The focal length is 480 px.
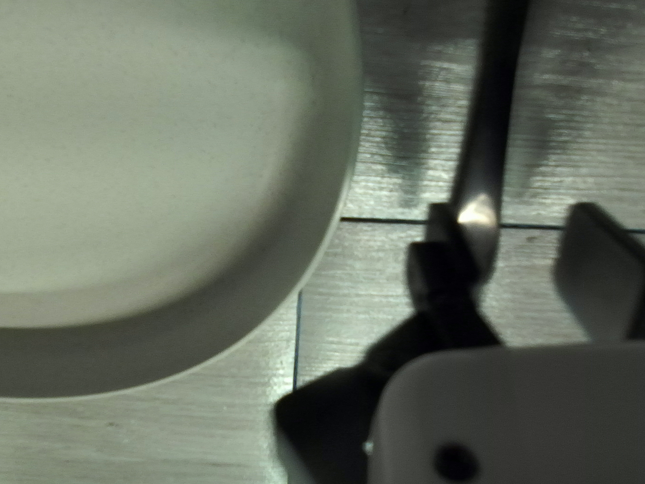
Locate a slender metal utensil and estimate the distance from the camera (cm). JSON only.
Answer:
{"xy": [489, 144], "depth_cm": 15.1}

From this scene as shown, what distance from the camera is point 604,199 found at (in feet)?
0.56

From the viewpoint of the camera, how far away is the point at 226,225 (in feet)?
0.56

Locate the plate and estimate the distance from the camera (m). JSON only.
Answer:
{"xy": [99, 162], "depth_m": 0.155}

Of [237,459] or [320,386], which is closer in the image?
[320,386]

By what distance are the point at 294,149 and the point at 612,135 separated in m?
0.10

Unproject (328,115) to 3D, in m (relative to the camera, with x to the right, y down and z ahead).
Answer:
(0.002, -0.037, 0.139)

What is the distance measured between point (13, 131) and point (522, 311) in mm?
201

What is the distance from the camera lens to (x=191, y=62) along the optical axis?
5.38 inches

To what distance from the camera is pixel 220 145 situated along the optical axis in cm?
15.3

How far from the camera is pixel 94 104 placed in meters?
0.14

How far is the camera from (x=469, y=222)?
0.16 metres

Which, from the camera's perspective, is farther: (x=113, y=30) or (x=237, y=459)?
(x=237, y=459)

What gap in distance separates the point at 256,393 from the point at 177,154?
0.14 meters

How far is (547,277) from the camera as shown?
0.642ft

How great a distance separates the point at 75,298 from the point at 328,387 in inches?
5.18

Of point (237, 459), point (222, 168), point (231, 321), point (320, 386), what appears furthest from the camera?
point (237, 459)

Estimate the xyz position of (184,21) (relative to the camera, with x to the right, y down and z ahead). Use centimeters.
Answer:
(-3.7, -6.0, 13.0)

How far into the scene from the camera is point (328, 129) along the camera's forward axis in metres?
0.14
